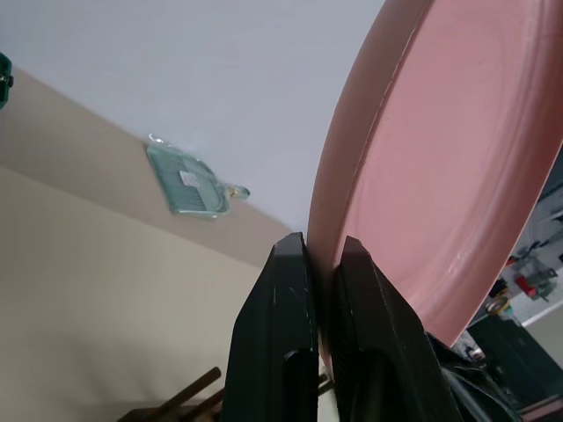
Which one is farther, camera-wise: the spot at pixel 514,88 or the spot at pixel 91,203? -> spot at pixel 91,203
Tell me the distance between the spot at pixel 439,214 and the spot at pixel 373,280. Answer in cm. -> 12.6
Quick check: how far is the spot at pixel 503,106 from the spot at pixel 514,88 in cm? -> 0.9
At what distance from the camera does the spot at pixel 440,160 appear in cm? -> 15.2
